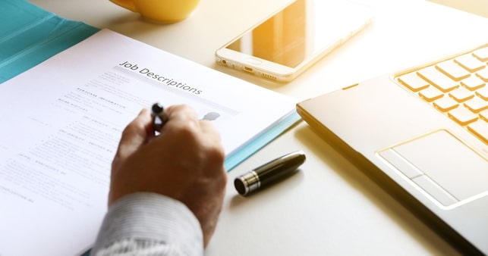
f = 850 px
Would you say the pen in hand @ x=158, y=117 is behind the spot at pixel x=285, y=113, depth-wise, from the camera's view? No.
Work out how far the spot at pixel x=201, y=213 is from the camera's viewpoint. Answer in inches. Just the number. 22.2
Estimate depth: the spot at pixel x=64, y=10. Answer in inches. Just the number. 35.0
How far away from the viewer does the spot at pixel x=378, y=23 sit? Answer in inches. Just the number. 33.5
